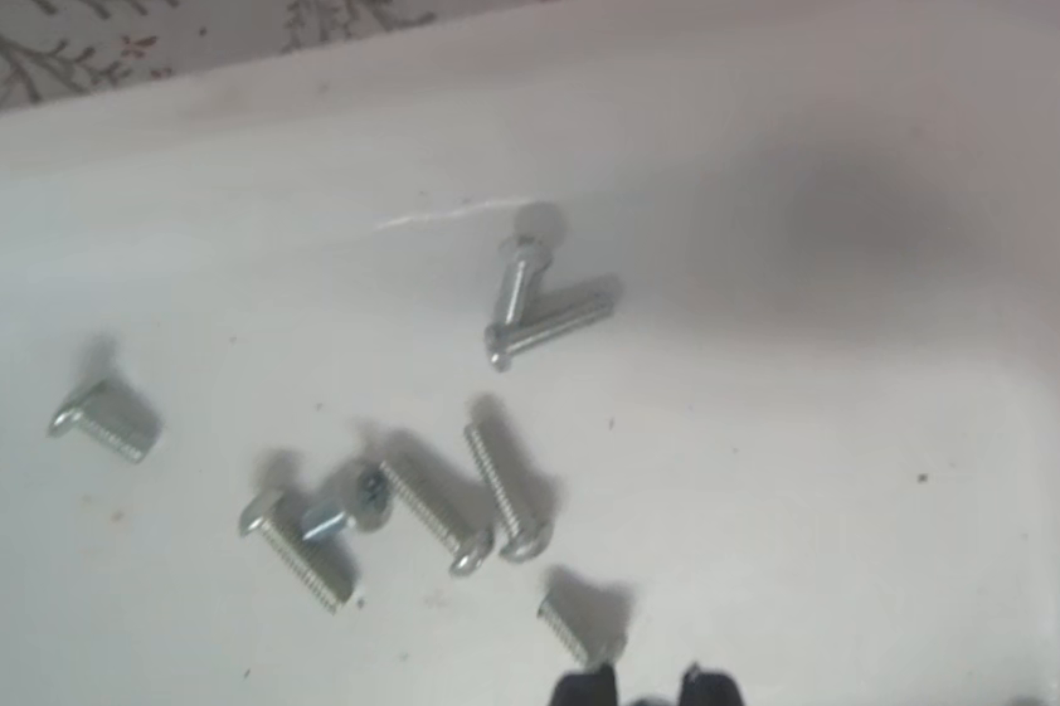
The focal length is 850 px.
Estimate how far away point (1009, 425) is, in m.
0.14
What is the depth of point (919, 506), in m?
0.15
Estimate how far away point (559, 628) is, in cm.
15.0
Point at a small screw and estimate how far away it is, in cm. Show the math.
Location: (105, 410)
Edge pixels: (66, 402), (161, 431)
Size in the image = sqrt((161 - 66)^2 + (431 - 402)^2) = 99 px
Physical size: about 1.8 cm
Distance from the camera = focal length * physical size / size in the image = 850 * 1.8 / 99 = 15.5 cm
